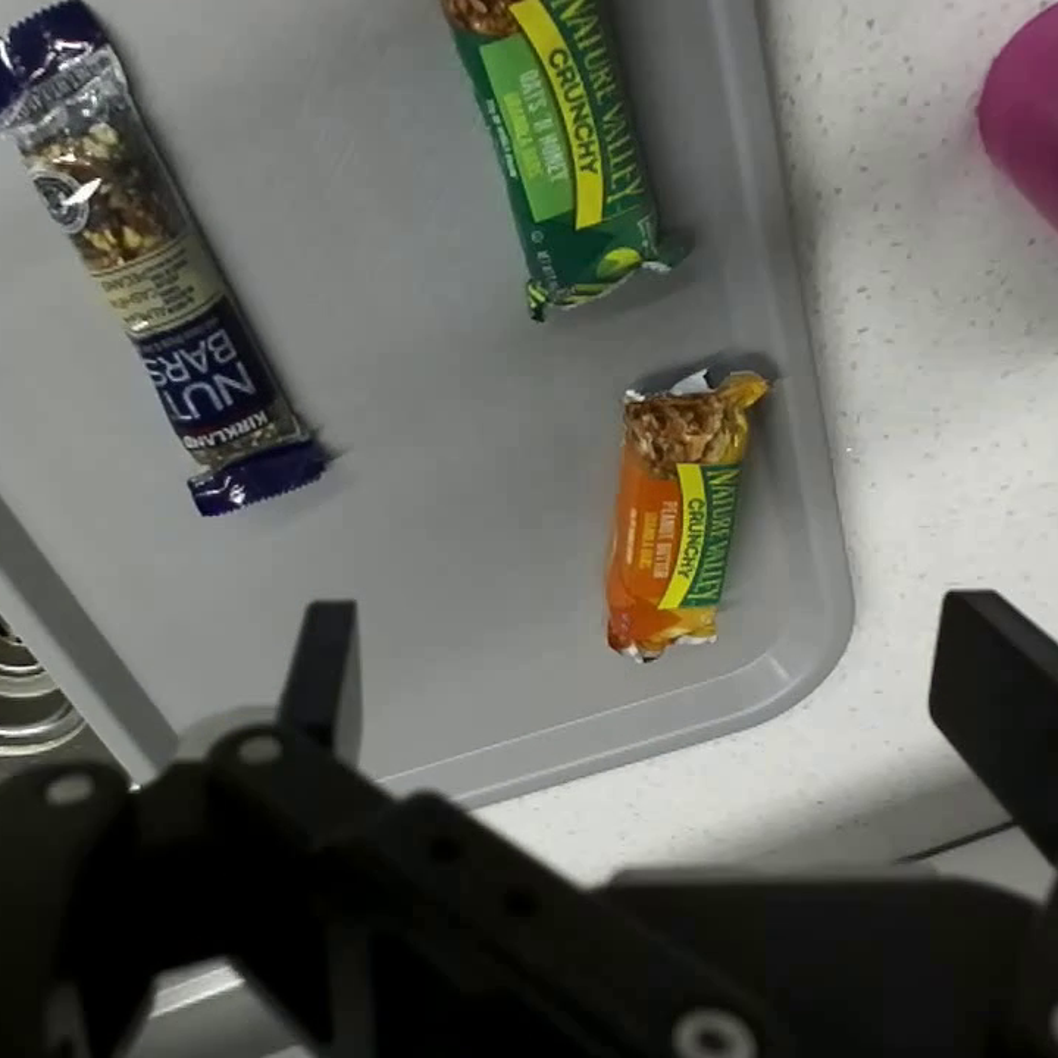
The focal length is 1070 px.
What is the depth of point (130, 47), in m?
0.30
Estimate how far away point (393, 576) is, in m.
0.42
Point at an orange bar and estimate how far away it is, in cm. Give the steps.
Pixel: (679, 513)
Endpoints: (616, 497), (735, 523)
Size in pixels = √((735 − 616)² + (523 − 497)²) = 122 px
Actual size ≈ 4.3 cm
Distance from the camera = focal length × actual size / size in pixels = 1070 × 4.3 / 122 = 37.7 cm
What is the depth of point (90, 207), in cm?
31.1
